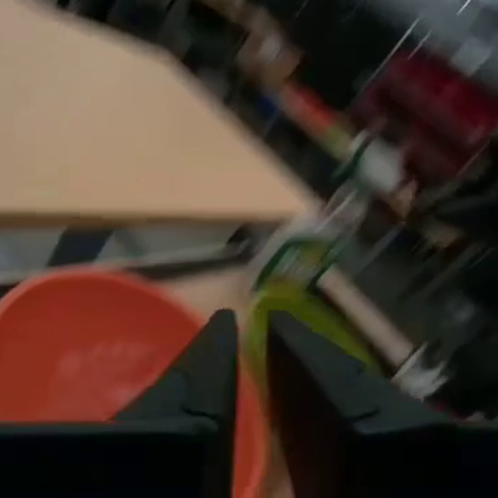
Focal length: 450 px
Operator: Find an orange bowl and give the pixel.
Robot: (76, 361)
